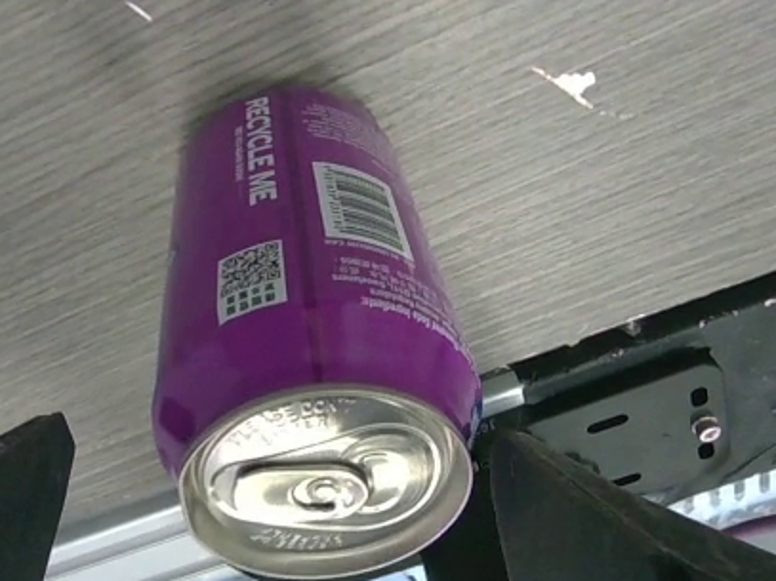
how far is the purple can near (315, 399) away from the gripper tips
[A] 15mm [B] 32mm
[B] 32mm
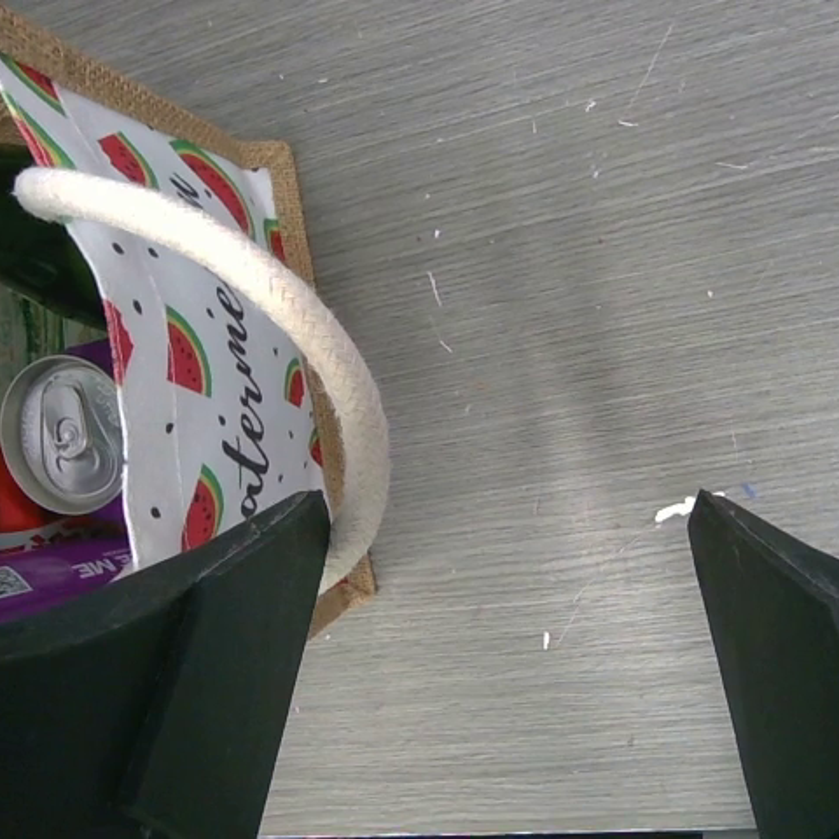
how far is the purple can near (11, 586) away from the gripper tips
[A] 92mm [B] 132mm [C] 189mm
[C] 189mm
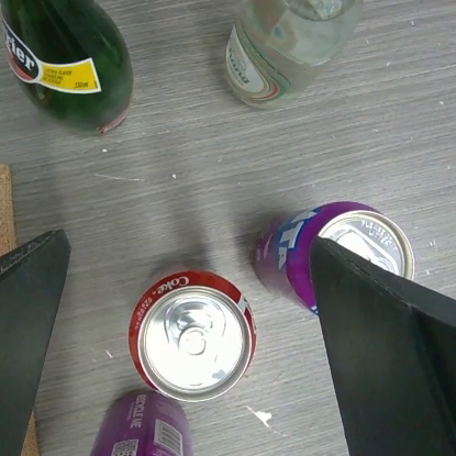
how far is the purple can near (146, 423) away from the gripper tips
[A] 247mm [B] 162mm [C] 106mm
[B] 162mm
